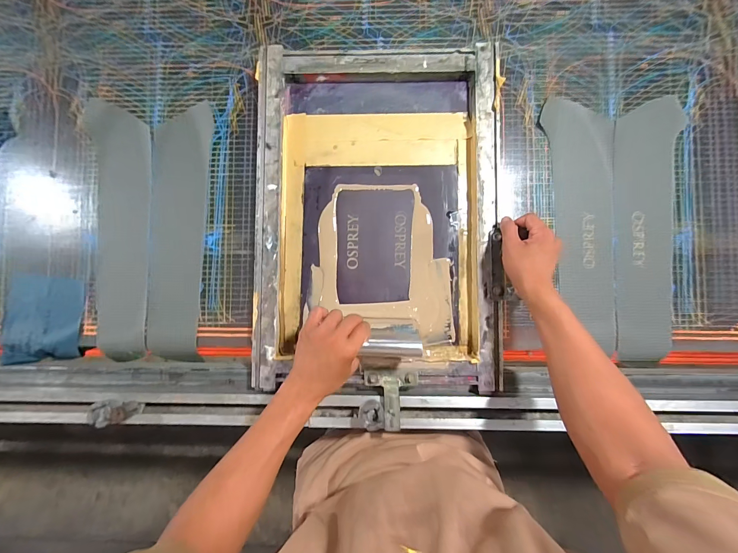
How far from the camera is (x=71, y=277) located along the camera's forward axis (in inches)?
22.11

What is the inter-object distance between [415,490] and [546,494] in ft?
4.29

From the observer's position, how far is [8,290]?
56.9 centimetres

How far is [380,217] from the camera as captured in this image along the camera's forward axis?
21.63 inches

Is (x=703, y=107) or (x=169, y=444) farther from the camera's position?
(x=169, y=444)

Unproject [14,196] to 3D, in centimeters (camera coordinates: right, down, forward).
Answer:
(-62.9, -14.3, 56.8)

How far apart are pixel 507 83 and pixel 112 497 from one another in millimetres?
1945

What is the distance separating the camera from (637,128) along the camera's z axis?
1.737ft

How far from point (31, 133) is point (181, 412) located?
569 millimetres

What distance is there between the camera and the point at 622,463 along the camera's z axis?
30.6 centimetres

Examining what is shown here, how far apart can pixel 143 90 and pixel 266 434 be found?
626 millimetres

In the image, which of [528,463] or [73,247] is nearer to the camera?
[73,247]

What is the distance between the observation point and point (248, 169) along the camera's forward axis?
0.56 meters

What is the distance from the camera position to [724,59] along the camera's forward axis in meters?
0.54

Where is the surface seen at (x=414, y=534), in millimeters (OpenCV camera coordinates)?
(39, 222, 276)

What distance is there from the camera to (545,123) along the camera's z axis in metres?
0.54

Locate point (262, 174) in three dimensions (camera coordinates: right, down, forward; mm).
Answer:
(-177, -170, 532)

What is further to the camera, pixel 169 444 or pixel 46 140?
pixel 169 444

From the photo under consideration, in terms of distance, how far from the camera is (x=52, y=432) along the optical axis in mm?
1264

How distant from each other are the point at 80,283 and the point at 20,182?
21.6 cm

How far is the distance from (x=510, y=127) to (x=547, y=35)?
0.17 m
